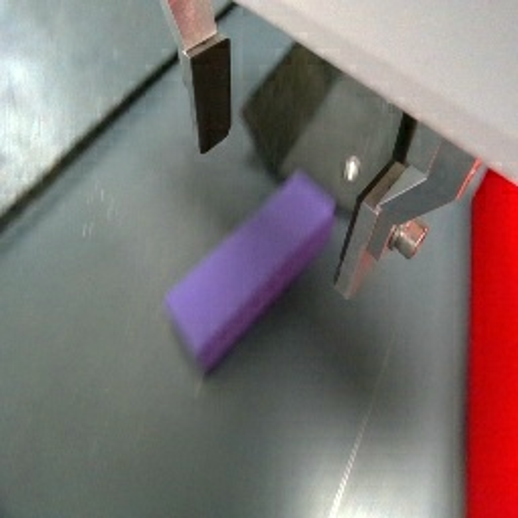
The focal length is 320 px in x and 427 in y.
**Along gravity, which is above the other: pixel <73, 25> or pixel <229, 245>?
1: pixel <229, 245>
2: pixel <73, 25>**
2

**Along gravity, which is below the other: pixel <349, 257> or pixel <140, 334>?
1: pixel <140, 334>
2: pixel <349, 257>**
1

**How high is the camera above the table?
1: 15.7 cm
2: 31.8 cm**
1

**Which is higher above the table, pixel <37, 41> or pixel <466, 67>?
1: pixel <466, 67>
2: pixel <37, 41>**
1

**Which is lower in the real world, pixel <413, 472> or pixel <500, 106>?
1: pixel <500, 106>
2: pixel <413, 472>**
2

